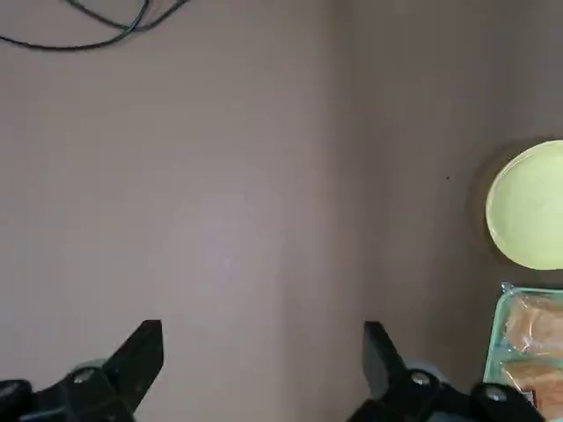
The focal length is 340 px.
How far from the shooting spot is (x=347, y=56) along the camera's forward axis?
1.547 ft

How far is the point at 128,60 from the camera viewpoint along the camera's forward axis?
19.13 inches

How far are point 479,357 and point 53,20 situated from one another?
0.818 m

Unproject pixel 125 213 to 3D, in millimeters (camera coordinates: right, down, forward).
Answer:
(-243, -4, 524)

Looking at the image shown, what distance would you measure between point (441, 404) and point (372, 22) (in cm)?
49.5

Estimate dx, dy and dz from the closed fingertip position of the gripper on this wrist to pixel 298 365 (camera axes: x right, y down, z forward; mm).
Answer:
(34, 193, 399)

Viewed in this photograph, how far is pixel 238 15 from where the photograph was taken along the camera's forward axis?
0.469 m

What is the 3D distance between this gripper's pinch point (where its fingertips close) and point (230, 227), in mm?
373

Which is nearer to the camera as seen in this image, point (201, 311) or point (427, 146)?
point (427, 146)

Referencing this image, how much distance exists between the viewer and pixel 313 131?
19.33 inches

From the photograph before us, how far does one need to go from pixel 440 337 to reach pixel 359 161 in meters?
0.307

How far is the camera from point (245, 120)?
0.493 meters

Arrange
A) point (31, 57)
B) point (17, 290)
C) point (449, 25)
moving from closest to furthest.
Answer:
point (449, 25)
point (31, 57)
point (17, 290)

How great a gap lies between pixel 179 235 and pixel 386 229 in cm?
31.4

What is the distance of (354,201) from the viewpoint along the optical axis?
19.91 inches

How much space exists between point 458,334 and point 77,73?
0.700 metres

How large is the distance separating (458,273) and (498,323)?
0.104 metres

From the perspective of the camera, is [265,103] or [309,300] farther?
[309,300]

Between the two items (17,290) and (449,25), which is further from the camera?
(17,290)

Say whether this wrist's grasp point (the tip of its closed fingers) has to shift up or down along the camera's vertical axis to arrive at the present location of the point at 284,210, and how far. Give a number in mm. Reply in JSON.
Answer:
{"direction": "up", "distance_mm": 59}

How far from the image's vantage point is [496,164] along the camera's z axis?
1.600 ft

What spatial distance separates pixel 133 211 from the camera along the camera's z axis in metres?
0.523

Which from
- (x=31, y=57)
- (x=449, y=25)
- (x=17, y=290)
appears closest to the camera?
(x=449, y=25)

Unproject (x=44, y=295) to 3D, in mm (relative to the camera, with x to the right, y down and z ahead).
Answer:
(-391, 131, 554)

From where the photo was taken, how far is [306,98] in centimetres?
48.4

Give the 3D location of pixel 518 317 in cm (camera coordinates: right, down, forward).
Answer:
(35.8, 15.5, 51.4)

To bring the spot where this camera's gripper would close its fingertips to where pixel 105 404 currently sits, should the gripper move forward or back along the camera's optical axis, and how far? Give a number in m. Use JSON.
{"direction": "back", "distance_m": 0.077}
